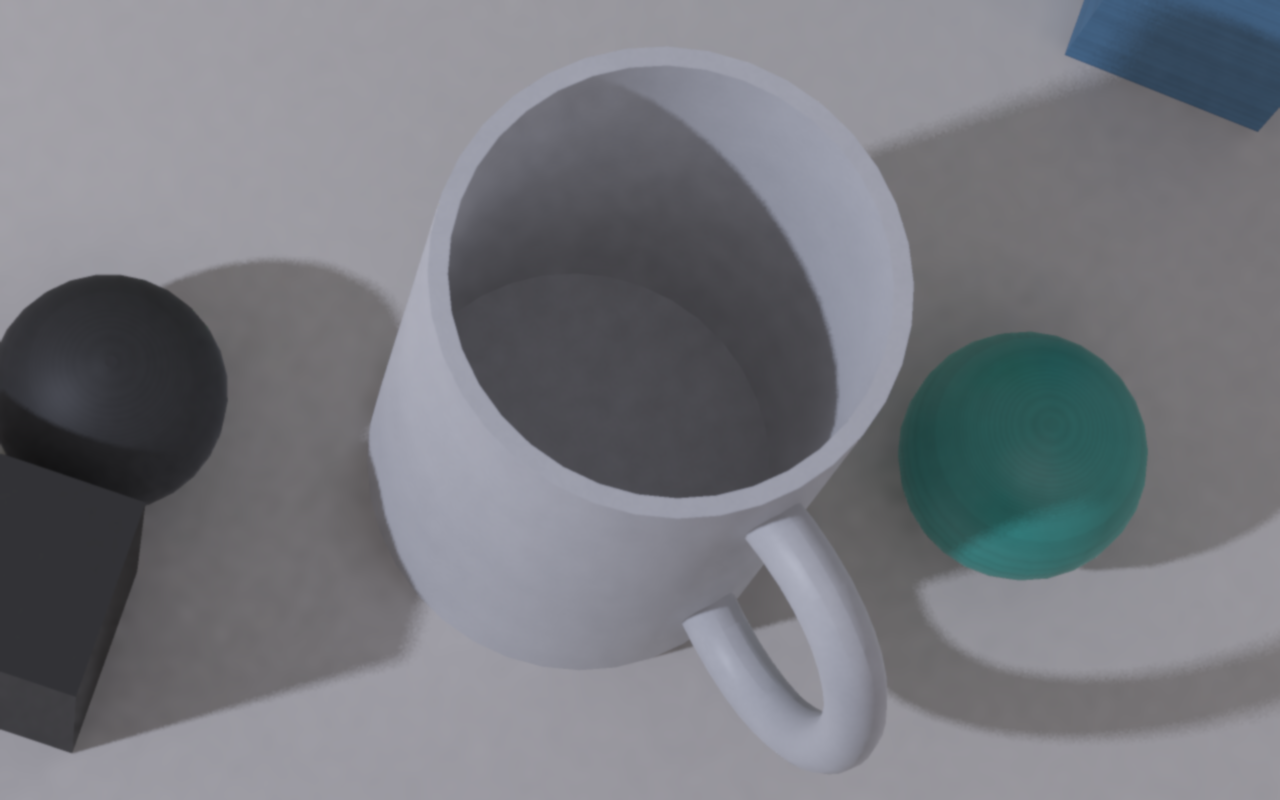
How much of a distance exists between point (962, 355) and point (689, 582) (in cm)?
8.0

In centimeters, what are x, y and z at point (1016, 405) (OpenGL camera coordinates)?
(6.3, -0.1, -71.2)

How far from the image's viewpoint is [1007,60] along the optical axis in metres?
0.773

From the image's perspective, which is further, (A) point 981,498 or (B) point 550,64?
(B) point 550,64

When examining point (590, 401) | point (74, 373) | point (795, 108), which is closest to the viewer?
point (795, 108)

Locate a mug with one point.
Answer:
(649, 360)

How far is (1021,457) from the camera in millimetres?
711

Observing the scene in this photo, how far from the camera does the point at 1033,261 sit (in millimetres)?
764

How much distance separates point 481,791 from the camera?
0.726m

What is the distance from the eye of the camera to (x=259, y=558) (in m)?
0.731

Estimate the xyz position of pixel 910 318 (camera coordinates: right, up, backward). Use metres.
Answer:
(0.040, 0.012, -0.636)

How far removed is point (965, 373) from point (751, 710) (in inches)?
2.72

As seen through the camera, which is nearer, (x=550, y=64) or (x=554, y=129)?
(x=554, y=129)

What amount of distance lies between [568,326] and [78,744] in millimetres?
112

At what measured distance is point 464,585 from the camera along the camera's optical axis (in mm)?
703

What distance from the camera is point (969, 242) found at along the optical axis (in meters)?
0.763

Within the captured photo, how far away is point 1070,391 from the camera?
715 millimetres

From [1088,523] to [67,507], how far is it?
0.562 feet
